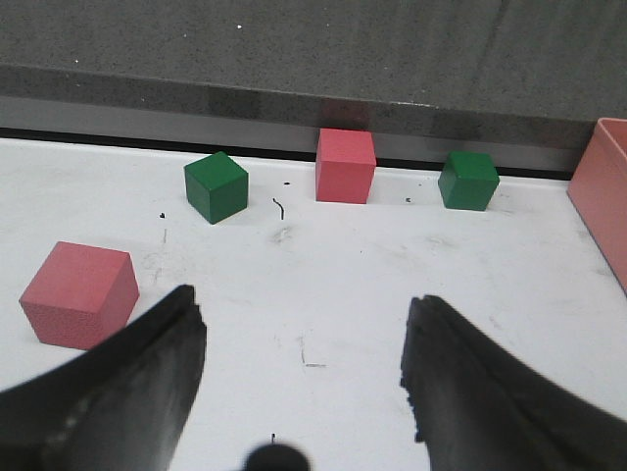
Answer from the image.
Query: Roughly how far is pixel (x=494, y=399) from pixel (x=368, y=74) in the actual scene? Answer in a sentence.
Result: The 3D distance between pixel (x=494, y=399) and pixel (x=368, y=74) comes to 21.4 inches.
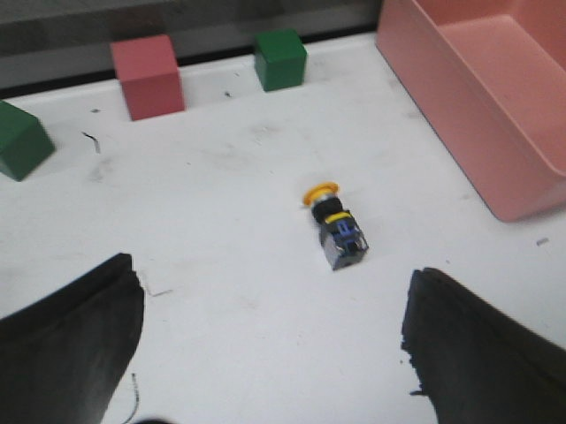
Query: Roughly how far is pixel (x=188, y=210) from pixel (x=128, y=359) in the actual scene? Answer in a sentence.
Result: The 3D distance between pixel (x=188, y=210) and pixel (x=128, y=359) comes to 12.4 inches.
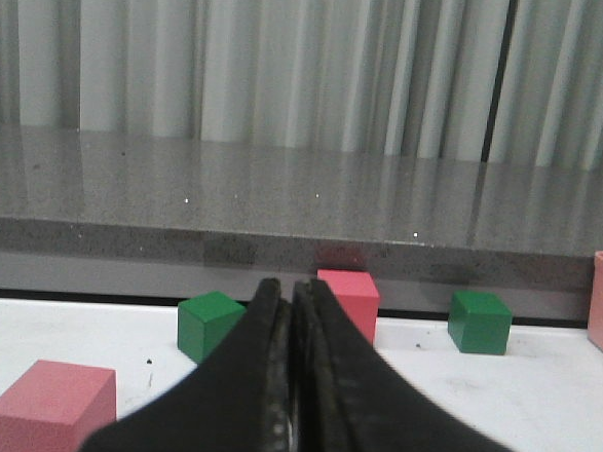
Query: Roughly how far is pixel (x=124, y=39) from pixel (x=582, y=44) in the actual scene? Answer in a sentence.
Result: The 3D distance between pixel (x=124, y=39) and pixel (x=582, y=44) comes to 40.5 inches.
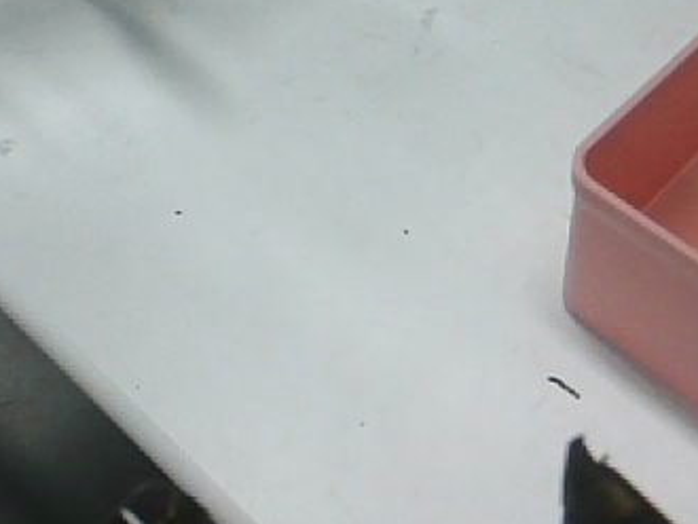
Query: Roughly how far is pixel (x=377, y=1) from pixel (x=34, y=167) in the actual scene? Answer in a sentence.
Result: The 3D distance between pixel (x=377, y=1) and pixel (x=34, y=167) comes to 7.8 inches.
